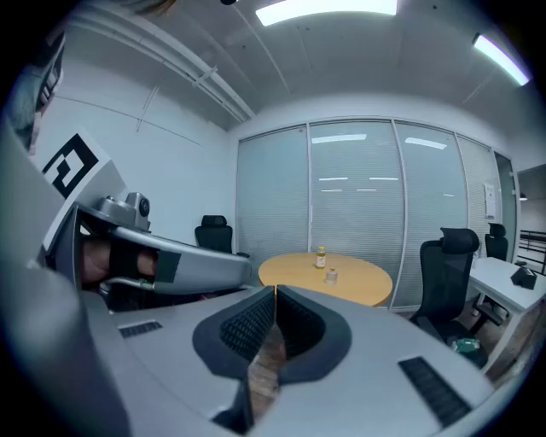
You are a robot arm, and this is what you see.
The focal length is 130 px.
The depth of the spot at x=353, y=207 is 4 ft.
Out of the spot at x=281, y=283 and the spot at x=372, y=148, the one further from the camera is the spot at x=372, y=148.
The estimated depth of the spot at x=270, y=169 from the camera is 5 ft.
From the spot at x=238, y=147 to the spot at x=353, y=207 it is 6 ft.
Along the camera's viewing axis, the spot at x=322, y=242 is 5 ft out.
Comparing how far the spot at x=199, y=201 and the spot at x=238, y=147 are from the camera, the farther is the spot at x=238, y=147.
